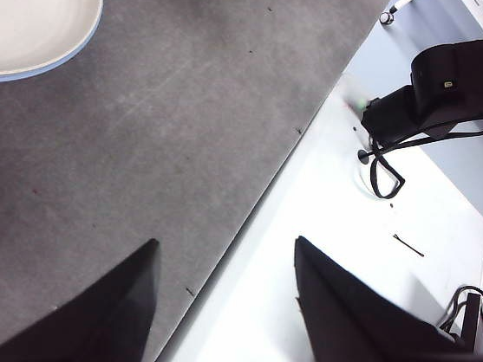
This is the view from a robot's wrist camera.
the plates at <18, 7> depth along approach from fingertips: 21.5 cm
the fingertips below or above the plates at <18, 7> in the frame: below
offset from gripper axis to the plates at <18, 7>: 16.0 cm left / 7.1 cm up
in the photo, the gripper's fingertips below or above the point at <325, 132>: below
